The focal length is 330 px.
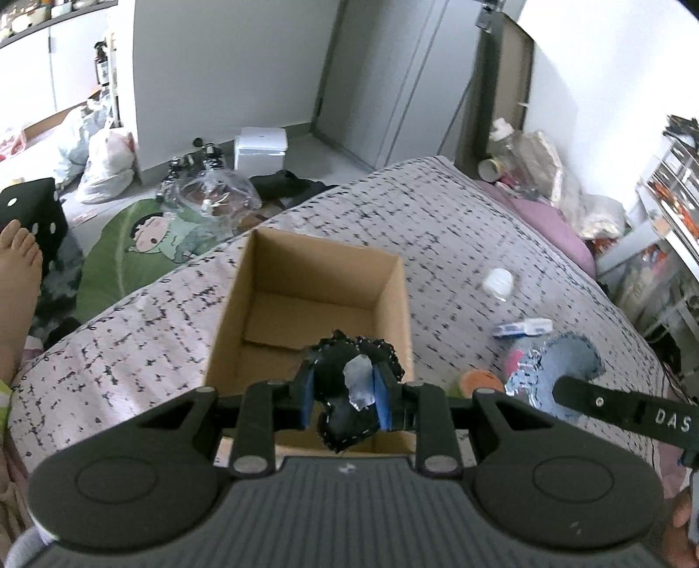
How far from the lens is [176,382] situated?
0.910 feet

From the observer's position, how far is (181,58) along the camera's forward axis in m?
0.807

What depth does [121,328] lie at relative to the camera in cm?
28.5

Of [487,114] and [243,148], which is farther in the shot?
[243,148]

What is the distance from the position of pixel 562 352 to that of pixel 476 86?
2.284ft

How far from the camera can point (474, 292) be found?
44.6 cm

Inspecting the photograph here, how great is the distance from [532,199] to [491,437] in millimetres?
795

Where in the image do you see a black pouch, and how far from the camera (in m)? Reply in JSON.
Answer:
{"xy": [350, 385], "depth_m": 0.130}

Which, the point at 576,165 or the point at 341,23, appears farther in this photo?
the point at 341,23

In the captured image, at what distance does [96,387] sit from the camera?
0.801 feet

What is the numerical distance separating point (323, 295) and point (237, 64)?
115.9cm

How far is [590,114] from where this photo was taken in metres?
0.687

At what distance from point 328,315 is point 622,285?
0.975m

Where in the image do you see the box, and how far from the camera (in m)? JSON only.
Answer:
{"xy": [393, 306], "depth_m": 0.306}

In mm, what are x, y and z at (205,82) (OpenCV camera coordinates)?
(-528, -786, 956)

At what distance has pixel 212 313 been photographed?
13.04 inches

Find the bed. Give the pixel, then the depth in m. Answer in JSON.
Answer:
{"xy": [437, 227], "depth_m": 0.508}

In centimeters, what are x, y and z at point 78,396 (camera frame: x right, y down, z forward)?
(-26.4, 10.3, 22.8)

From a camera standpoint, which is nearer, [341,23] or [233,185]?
[233,185]

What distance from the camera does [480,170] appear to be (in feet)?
2.510
